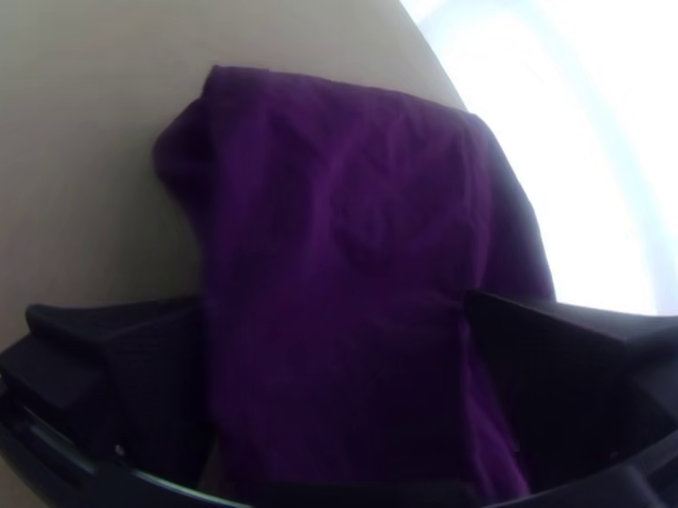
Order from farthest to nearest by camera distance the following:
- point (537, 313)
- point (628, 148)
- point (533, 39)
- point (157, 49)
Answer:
point (533, 39)
point (628, 148)
point (157, 49)
point (537, 313)

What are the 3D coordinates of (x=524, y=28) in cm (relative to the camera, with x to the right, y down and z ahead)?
(33.9, -41.1, 41.5)

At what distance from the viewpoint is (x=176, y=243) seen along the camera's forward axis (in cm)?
8.3

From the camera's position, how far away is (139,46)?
0.083 meters

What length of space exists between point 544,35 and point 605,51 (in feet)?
0.398

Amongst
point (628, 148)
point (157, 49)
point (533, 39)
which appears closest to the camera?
point (157, 49)

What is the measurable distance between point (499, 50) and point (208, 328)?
0.653m

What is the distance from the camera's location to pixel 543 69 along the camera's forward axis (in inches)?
16.33

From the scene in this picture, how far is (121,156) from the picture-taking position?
7.7cm

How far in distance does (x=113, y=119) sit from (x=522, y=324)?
130mm

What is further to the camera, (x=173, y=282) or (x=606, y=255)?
(x=606, y=255)

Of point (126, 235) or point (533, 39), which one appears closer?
point (126, 235)

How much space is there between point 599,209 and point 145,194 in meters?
0.574

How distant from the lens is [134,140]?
80 millimetres

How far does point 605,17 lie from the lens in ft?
0.946

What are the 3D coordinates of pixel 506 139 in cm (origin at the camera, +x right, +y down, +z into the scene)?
(30.1, -20.3, 50.3)

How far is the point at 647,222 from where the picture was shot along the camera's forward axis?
0.333m

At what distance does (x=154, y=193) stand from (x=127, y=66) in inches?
1.96

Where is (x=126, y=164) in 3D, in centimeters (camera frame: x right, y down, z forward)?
(-6.3, -2.4, 7.7)

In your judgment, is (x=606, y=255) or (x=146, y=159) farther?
(x=606, y=255)

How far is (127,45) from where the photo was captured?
80mm

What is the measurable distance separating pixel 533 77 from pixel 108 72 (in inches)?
24.00

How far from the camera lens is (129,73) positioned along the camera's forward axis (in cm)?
8.0
